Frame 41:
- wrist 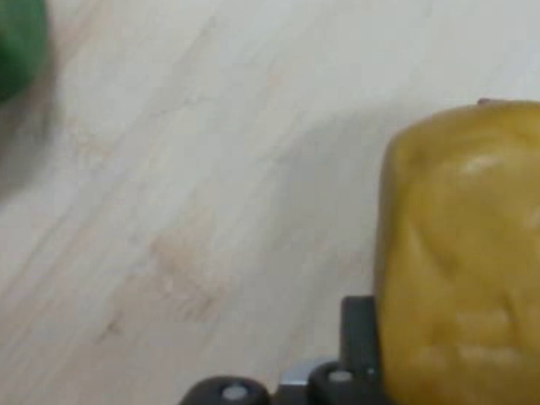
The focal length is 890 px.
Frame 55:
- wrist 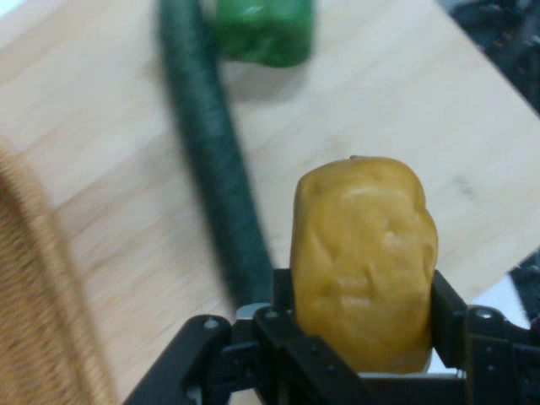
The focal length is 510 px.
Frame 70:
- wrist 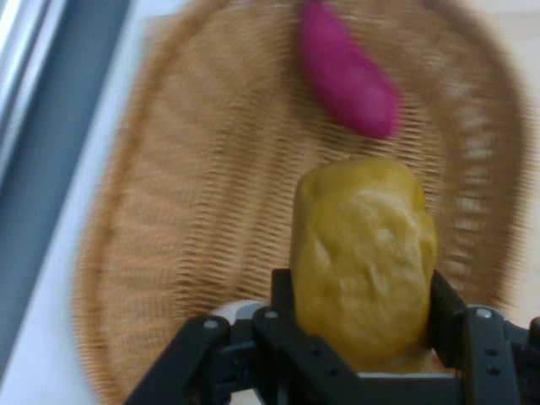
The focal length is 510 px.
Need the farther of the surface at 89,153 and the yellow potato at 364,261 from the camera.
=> the surface at 89,153
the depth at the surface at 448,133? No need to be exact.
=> ~0.37 m
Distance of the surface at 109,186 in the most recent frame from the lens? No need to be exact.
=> ~0.36 m
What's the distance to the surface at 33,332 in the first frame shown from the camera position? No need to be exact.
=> ~0.24 m
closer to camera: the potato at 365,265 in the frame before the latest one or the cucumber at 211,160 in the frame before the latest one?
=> the potato
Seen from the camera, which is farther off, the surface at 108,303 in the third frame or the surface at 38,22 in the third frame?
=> the surface at 38,22 in the third frame
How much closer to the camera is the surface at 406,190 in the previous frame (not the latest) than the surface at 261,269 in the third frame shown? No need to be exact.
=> 0.23 m
